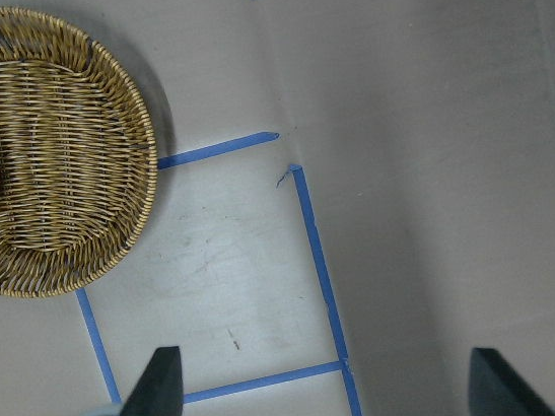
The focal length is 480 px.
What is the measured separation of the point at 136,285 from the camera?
18.54 inches

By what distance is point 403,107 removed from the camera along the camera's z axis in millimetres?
426

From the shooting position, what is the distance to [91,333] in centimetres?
48.3

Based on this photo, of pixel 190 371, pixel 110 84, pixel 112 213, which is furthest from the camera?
pixel 190 371

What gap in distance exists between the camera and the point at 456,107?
16.67 inches

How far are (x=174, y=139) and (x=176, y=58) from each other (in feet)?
0.238

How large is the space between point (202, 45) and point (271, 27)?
63 millimetres

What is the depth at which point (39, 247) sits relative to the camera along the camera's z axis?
1.498 ft

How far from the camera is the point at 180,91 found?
0.431 metres

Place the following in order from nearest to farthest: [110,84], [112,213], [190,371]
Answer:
[110,84] < [112,213] < [190,371]

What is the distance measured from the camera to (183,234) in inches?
18.04

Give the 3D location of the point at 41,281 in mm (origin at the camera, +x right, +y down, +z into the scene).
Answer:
(-220, 68, 443)

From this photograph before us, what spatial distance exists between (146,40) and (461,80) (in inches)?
11.11

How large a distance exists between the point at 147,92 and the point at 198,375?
0.935 feet

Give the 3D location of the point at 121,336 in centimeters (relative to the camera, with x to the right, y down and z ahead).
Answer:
(-15.8, 13.0, 48.2)

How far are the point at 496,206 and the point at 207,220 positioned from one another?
0.894 feet

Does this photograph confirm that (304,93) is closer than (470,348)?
Yes

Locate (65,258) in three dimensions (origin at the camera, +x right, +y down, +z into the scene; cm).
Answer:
(-20.2, 4.8, 45.3)

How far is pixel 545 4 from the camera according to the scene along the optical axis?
403 mm

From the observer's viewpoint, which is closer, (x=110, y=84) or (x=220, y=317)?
(x=110, y=84)

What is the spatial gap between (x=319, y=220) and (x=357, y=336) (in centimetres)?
12.4

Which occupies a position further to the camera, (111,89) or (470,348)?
(470,348)

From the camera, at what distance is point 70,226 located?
45.4 centimetres
